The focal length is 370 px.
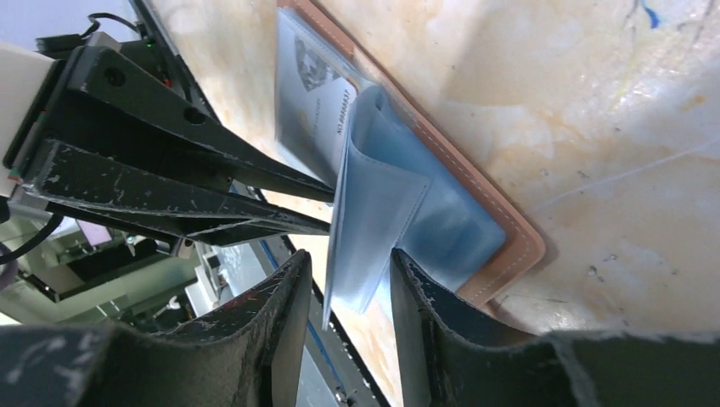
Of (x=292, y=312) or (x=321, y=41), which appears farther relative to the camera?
(x=321, y=41)

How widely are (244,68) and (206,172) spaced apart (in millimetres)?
107

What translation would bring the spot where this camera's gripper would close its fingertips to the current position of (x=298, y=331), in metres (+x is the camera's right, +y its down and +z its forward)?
(-0.014, 0.017, -0.040)

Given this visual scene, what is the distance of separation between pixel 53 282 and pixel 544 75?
5993 millimetres

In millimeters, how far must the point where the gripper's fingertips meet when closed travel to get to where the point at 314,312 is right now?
211

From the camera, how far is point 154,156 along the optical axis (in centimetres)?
17.6

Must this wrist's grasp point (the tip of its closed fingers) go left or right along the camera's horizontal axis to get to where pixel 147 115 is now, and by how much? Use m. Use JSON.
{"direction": "left", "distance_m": 0.086}

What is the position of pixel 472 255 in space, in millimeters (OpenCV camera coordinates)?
(37, 16, 121)

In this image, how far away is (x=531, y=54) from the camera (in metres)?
0.09

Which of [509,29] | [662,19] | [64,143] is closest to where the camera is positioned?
[662,19]

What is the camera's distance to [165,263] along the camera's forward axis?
203.63 inches

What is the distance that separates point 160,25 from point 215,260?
0.52 m

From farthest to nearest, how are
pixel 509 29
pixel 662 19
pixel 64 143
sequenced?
1. pixel 64 143
2. pixel 509 29
3. pixel 662 19

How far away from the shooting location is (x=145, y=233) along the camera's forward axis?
19.7 centimetres

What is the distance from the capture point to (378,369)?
26.2 cm

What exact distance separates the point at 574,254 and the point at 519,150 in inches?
1.27

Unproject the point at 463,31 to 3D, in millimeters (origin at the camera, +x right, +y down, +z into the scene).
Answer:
(29, -49, 103)

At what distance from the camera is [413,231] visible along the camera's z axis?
135mm

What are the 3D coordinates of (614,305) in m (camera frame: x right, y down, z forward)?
(0.067, 0.026, 0.095)

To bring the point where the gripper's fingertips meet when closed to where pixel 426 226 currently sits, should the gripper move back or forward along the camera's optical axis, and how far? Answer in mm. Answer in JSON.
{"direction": "back", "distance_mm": 19}

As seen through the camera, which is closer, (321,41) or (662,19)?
(662,19)

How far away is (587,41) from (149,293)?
6.01m

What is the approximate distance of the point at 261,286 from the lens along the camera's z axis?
0.335 ft

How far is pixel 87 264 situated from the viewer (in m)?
4.66

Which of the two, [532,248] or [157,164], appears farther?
[157,164]

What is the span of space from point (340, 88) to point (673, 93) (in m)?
0.11

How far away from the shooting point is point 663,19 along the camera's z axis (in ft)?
0.22
